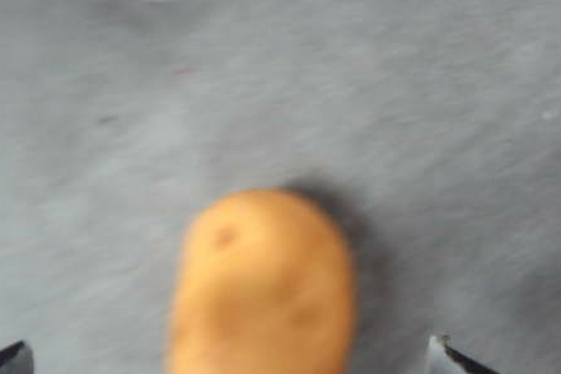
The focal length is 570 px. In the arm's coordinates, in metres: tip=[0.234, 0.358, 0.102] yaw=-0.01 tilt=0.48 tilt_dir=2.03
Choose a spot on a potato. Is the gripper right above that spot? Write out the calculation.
Potato: at (262, 317)
Spot straight below the gripper: (266, 339)
Offset right in the image ~ -0.001 m
Offset up in the image ~ 0.006 m
Image right, in the arm's axes = (cos(yaw), sin(yaw)) = (cos(-0.01), sin(-0.01)) = (1.000, -0.010)
Image up, in the arm's axes = (-sin(yaw), cos(yaw)) = (0.010, 1.000)
Move = offset right * image right + offset up * image up = -0.001 * (1.000, -0.010) + 0.006 * (0.010, 1.000) = (-0.001, 0.006) m
Goal = tip + move = (0.234, 0.358) + (-0.001, 0.006) = (0.233, 0.364) m
Distance to move = sqrt((-0.001)**2 + 0.006**2) = 0.006 m
Lined up (within 0.02 m)? 0.006 < 0.02, so yes
